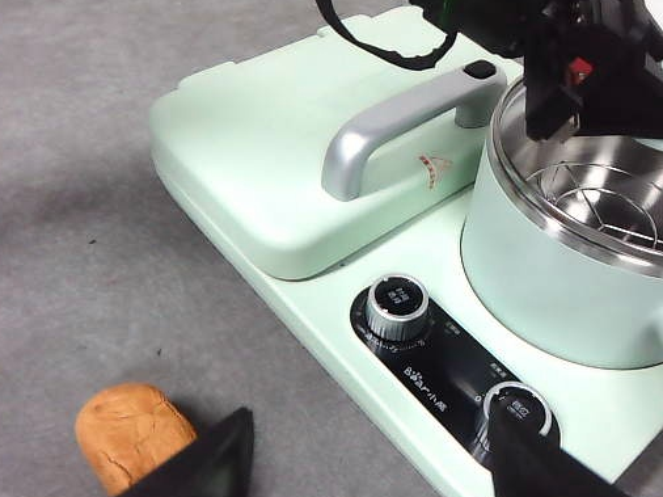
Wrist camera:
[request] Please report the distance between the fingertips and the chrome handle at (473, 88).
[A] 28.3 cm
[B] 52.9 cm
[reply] [A] 28.3 cm
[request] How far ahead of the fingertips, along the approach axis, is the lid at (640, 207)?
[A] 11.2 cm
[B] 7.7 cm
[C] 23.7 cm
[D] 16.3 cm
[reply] [C] 23.7 cm
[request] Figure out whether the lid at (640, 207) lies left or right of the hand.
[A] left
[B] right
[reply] [B] right
